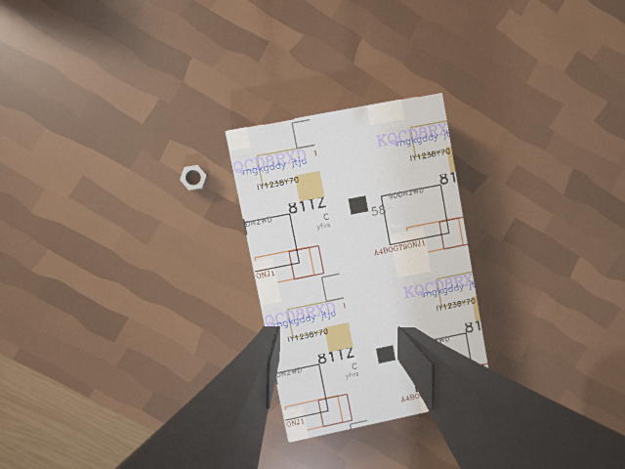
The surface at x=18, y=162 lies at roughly 255 millimeters from the camera.
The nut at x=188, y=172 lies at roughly 257 millimeters from the camera.
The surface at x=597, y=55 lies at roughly 274 millimeters from the camera.
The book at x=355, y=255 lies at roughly 241 millimeters from the camera.
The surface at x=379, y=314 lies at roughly 244 millimeters from the camera.
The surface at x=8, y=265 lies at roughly 258 millimeters from the camera.
